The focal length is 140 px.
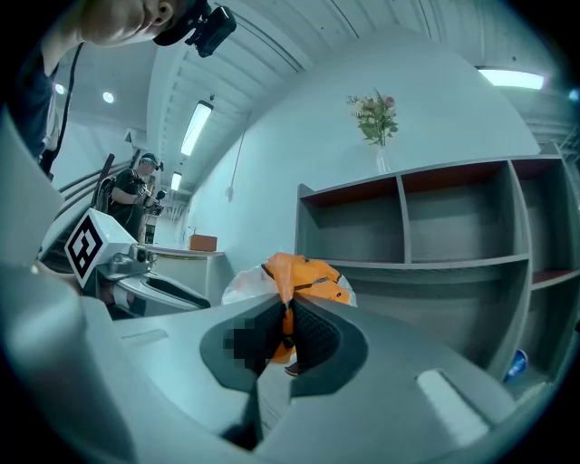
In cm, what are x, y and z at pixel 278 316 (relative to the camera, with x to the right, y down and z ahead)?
(-0.9, 6.7, 9.4)

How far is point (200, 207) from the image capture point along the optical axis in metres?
2.285

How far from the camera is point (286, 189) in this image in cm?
73.5

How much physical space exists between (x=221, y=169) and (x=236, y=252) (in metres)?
1.407

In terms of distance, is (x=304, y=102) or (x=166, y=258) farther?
(x=304, y=102)

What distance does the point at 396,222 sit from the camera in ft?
1.173

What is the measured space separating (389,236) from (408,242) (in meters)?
0.132

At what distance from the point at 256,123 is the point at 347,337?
5.887ft

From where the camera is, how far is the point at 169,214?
4478 mm

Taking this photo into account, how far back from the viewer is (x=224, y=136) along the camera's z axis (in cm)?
201.7

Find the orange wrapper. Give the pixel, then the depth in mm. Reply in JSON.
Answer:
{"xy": [304, 277], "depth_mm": 106}

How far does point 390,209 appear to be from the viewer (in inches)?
14.78

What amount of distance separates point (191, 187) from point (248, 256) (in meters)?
4.339

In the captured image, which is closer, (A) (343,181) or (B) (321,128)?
(A) (343,181)

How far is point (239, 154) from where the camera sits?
4.549 ft

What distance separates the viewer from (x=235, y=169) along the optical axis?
1.375m

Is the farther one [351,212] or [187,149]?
[187,149]

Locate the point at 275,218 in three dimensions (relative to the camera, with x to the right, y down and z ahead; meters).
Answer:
(-0.079, -0.055, 0.758)
